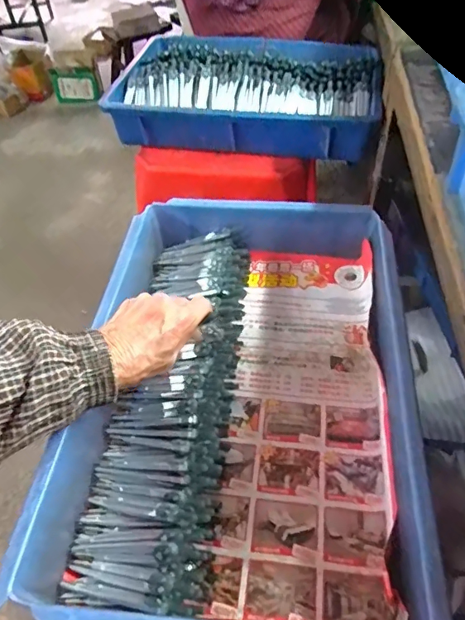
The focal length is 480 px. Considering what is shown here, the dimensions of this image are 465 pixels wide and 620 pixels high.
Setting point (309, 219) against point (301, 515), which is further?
point (309, 219)

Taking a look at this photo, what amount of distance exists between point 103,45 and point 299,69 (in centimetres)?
131.6

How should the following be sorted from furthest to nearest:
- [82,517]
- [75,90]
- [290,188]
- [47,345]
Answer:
[75,90], [290,188], [82,517], [47,345]

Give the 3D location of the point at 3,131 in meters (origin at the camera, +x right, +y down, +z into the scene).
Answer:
(-0.923, -0.719, 1.918)

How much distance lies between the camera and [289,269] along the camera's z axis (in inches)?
23.30

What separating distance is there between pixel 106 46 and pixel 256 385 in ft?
5.83

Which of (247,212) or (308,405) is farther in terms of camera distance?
(247,212)

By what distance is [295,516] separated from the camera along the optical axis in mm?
404

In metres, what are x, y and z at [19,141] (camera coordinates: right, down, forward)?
(-0.776, -0.613, 1.731)

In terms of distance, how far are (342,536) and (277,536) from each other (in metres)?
0.05

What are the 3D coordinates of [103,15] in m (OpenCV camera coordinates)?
(-0.637, -1.460, 2.354)

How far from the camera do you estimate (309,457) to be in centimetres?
43.6

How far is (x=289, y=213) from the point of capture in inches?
22.30

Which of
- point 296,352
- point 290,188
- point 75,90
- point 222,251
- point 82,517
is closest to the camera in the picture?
point 82,517

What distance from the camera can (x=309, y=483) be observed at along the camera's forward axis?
421 millimetres

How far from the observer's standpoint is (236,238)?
0.58 meters

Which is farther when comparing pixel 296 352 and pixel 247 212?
pixel 247 212

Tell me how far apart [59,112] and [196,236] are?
5.228ft

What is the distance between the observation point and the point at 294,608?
362 mm

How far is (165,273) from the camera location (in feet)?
1.89

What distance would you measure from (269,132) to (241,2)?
1.553 feet

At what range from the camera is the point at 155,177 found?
77.4 cm

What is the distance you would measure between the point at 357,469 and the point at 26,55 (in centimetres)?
200.9
